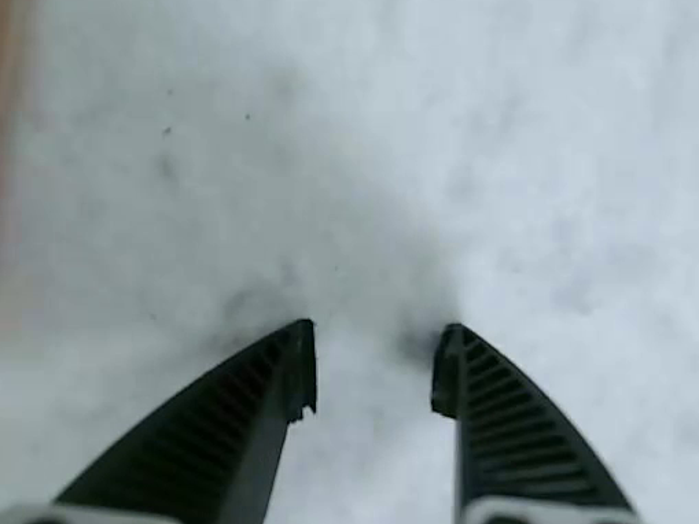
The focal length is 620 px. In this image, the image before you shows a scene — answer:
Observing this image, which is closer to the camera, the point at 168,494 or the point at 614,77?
the point at 168,494

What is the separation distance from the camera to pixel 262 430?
0.100 meters

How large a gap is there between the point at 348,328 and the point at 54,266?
2.35 inches

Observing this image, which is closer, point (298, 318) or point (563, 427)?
point (563, 427)

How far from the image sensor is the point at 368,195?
119 mm

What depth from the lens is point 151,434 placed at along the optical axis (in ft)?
0.306

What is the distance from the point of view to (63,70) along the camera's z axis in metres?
0.110

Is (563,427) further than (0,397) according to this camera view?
No

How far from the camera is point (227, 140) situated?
0.374ft

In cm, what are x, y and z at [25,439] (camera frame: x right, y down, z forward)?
(-7.0, 3.8, 13.4)

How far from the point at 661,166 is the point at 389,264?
56mm

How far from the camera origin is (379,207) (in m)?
0.120

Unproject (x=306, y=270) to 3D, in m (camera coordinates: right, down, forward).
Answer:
(-0.009, 0.002, 0.123)

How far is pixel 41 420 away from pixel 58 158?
0.057 m

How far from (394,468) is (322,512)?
20 millimetres

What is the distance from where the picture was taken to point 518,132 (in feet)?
0.388

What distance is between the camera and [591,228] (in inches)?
4.96

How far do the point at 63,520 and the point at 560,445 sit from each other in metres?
0.067

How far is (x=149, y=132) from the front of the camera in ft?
0.373

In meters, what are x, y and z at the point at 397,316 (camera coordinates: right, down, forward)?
(0.010, 0.011, 0.128)

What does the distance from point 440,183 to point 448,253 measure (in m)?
0.015
